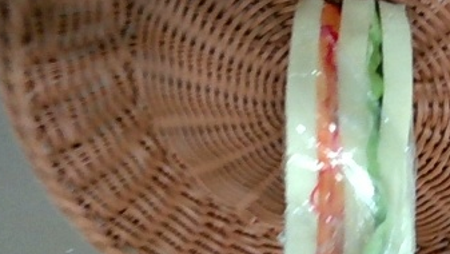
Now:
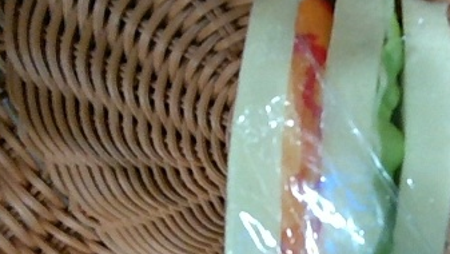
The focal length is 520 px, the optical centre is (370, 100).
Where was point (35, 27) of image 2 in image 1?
[157, 33]
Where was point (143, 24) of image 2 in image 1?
[225, 28]
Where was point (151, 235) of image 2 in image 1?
[223, 175]
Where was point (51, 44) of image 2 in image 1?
[166, 44]
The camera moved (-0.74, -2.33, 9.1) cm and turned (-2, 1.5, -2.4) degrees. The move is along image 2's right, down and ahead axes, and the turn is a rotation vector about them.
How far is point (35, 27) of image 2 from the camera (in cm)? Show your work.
In image 1: (157, 33)
Lens distortion: small
With the camera's turn undone = (157, 33) rotated by (2, -1.5, 2.4) degrees = (143, 4)
Shift in x = 143 − 35 = 108 px
Pixels from centre = 143 − 370 = -227 px
Depth = (focal length × move right − pixels from centre × move ahead) / shift = (520 × (-0.74) − (-227) × 9.1) / 108 = (-384.8 − (-2065.7)) / 108 = 1680.9 / 108 = 15.6 cm
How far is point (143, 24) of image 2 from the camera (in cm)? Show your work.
In image 1: (225, 28)
Lens distortion: small
With the camera's turn undone = (225, 28) rotated by (2, -1.5, 2.4) degrees = (213, 2)
Shift in x = 213 − 143 = 70 px
Pixels from centre = 213 − 370 = -157 px
Depth = (focal length × move right − pixels from centre × move ahead) / shift = (520 × (-0.74) − (-157) × 9.1) / 70 = (-384.8 − (-1428.7)) / 70 = 1043.9 / 70 = 14.9 cm
